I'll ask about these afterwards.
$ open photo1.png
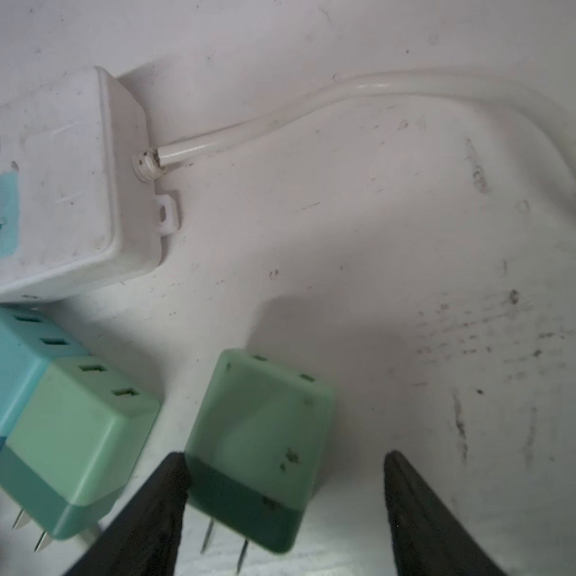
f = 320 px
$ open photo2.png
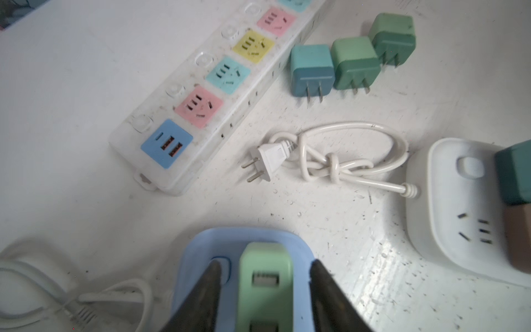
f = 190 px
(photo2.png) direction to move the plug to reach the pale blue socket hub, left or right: left
